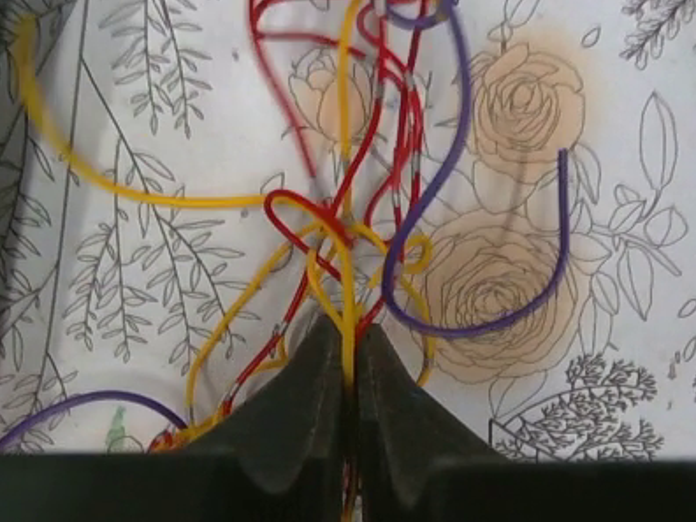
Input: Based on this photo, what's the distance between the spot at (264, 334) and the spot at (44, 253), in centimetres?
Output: 4.8
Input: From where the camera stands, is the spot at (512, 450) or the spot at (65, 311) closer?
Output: spot at (512, 450)
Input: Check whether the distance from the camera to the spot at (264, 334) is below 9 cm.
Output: No.
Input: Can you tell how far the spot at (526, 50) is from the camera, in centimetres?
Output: 13.9
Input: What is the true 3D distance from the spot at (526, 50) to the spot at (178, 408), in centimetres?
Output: 10.7
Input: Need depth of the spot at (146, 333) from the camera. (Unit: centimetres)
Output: 14.9
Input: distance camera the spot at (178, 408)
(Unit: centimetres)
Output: 15.4
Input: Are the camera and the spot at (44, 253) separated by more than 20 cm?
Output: No.
